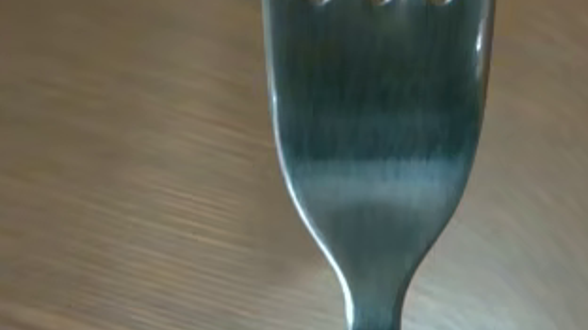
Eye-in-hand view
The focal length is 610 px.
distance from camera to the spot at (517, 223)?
approx. 194 millimeters
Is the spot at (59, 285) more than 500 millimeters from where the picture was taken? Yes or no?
no
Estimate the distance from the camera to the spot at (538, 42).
approx. 182 millimeters
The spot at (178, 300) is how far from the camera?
approx. 208 millimeters
